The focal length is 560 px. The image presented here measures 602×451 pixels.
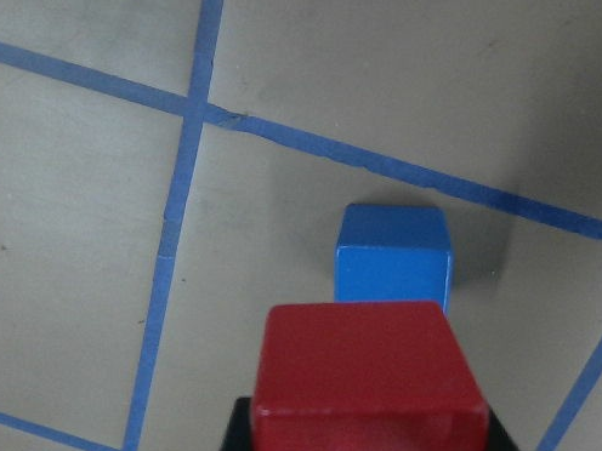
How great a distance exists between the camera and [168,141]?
0.929 ft

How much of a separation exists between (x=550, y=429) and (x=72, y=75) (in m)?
0.317

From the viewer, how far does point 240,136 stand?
276mm

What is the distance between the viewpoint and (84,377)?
1.153 feet

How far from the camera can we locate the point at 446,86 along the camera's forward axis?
0.829 feet

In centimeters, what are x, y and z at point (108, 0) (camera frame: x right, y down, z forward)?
(-8.8, -10.3, 26.1)

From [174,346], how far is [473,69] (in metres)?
0.222

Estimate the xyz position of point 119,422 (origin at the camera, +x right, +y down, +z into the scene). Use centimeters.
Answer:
(-11.5, 12.5, 36.2)

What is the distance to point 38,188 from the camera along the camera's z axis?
0.305 m

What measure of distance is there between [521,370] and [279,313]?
19.9 centimetres

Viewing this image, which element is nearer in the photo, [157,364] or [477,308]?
[477,308]

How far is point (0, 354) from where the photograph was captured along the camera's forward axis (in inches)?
13.96

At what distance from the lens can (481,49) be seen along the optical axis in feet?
0.801

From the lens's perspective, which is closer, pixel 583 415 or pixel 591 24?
pixel 591 24

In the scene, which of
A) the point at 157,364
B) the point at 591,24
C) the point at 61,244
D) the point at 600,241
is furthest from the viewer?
the point at 157,364

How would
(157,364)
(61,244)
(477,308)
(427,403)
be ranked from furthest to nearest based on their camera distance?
(157,364) → (61,244) → (477,308) → (427,403)

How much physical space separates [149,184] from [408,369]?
20.1 centimetres

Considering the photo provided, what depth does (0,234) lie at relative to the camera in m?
0.320

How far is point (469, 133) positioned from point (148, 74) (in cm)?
15.4

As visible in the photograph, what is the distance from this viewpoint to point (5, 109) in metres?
0.290

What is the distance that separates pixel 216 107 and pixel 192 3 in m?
0.047

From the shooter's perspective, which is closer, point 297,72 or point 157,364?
point 297,72

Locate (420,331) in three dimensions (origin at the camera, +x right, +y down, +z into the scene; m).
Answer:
(0.031, 0.027, 0.145)
